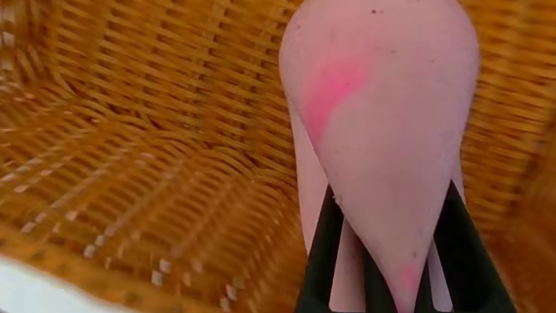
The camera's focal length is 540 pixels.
the point at (211, 121) camera range	253 millimetres
the point at (533, 47) or the point at (130, 43) in front	the point at (533, 47)
the point at (526, 148) distance from viewpoint	227 millimetres
